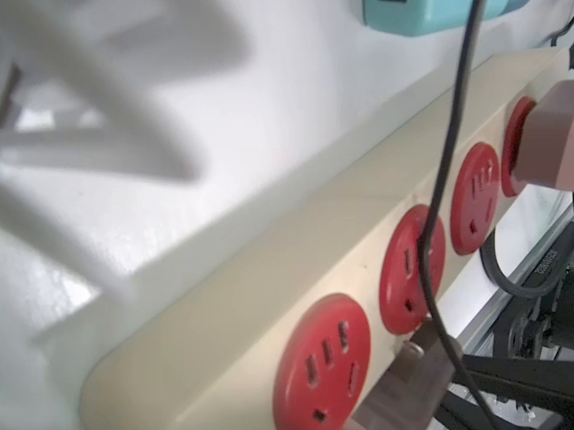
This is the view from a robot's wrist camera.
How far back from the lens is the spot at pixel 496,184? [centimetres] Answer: 17.0 cm
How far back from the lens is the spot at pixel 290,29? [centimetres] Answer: 12.0 cm
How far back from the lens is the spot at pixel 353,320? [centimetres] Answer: 10.7 cm
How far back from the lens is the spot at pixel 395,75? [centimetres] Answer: 16.6 cm
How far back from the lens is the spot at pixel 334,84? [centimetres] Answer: 13.9 cm
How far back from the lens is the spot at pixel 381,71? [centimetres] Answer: 15.8 cm
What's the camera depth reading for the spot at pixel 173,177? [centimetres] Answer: 9.6 cm
